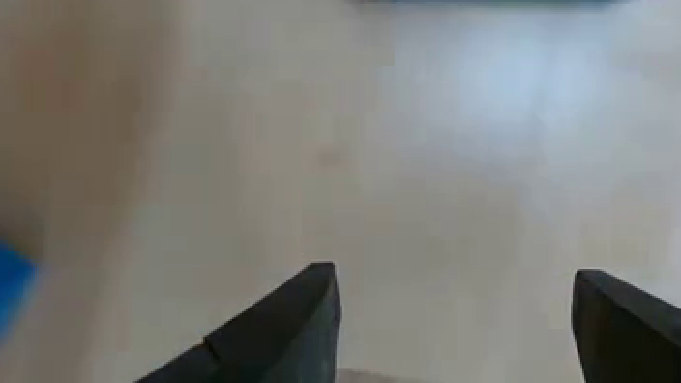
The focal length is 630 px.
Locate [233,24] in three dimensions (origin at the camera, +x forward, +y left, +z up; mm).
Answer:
(152, 25, 40)

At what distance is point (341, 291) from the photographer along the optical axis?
0.160 metres

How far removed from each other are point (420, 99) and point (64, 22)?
8.5 cm

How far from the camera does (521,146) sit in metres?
0.157

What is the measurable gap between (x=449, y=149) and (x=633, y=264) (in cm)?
5.9

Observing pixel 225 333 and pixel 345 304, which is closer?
pixel 225 333

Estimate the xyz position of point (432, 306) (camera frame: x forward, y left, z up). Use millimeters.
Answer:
(162, -24, -30)

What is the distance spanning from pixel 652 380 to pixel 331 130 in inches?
3.84

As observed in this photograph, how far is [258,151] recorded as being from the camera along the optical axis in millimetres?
156

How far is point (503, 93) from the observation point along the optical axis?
15.5 cm

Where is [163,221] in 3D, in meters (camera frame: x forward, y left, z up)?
(0.157, 0.042, -0.007)

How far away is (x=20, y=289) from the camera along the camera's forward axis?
148 millimetres

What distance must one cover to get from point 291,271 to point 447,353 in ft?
0.151

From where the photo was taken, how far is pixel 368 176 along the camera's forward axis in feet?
0.515

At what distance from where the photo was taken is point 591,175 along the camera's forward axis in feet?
0.519

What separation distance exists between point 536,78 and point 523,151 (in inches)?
0.74

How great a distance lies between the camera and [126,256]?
0.158m

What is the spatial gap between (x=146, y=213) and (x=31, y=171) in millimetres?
28

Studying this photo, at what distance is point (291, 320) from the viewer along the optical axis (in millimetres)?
84

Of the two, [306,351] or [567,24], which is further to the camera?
[567,24]
